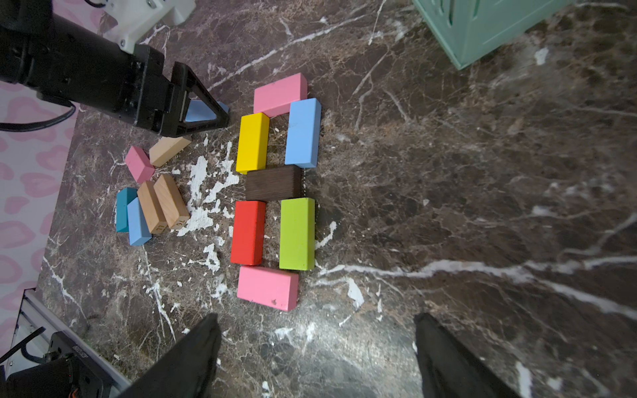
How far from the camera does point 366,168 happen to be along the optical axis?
198 mm

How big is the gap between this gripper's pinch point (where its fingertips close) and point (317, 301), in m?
0.11

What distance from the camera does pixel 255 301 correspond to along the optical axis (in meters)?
0.21

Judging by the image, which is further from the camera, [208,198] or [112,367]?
[112,367]

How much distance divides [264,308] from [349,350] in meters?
0.09

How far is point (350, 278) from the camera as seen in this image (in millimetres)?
191

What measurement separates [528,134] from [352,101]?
134 millimetres

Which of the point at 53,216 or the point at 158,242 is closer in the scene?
the point at 158,242

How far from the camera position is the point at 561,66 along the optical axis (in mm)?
149

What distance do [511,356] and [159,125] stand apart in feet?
1.07

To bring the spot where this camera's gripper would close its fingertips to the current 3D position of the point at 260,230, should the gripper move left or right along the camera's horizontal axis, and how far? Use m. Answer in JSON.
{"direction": "left", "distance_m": 0.058}

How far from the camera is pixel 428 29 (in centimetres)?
19.1

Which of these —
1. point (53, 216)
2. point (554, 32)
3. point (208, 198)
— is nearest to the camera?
point (554, 32)

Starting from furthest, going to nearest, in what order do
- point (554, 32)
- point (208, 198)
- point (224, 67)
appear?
point (224, 67)
point (208, 198)
point (554, 32)

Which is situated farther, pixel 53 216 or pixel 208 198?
pixel 53 216

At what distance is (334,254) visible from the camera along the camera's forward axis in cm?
20.0

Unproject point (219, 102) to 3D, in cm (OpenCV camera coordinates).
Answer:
(-12.6, -11.8, 29.1)

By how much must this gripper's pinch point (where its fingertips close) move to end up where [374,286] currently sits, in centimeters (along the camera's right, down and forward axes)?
(4.7, 1.5, 8.6)

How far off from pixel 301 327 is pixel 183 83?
0.24 m

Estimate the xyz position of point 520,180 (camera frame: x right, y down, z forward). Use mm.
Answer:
(138, -12, 150)

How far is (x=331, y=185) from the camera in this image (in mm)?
211

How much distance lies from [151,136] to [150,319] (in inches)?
10.23

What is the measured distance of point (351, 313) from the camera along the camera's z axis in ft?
0.61

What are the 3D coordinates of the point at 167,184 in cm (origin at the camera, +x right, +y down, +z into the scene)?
(-20.1, -1.9, 30.2)

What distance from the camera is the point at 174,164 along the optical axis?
1.068 ft

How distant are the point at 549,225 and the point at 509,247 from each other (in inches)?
1.00

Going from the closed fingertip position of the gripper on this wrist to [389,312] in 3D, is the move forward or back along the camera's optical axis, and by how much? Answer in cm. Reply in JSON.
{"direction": "forward", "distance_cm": 7.9}
